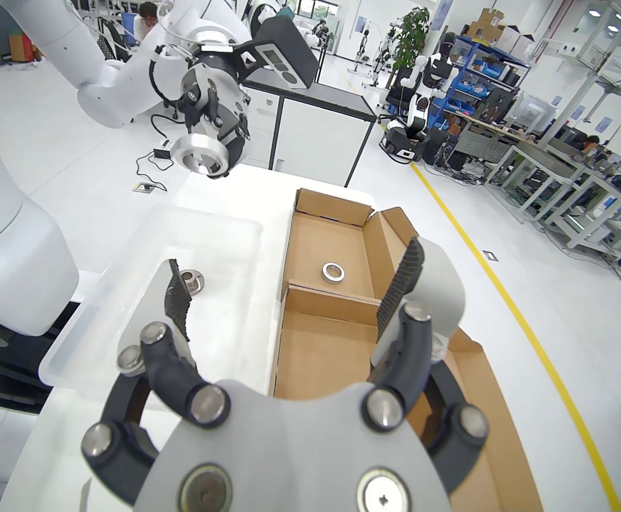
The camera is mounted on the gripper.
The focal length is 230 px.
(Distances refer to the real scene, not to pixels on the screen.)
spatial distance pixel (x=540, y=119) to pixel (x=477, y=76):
149.2 centimeters.
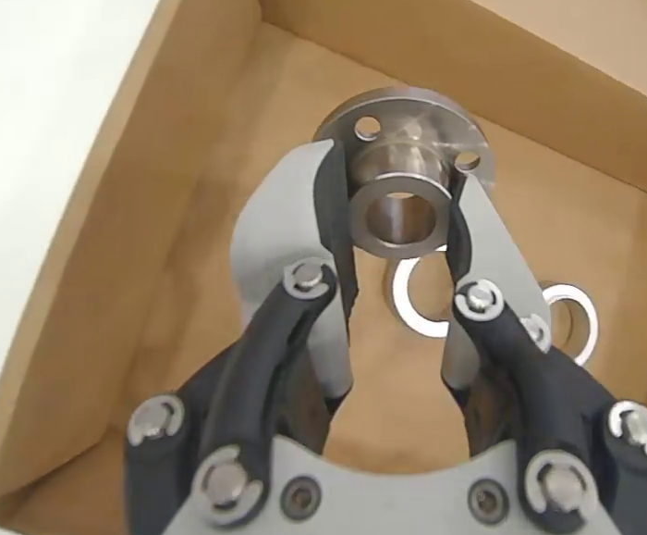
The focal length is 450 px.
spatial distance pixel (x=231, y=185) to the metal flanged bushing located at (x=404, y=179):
12.3 centimeters.
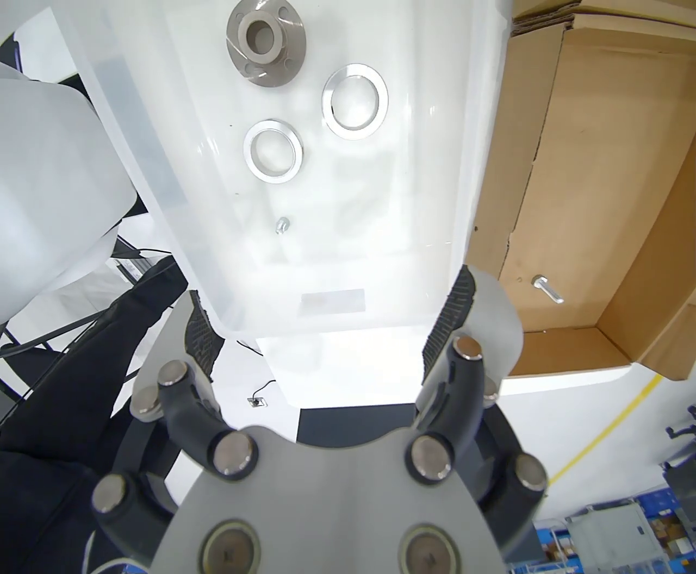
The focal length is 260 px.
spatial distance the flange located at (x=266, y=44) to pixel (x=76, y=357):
78.1 centimeters.
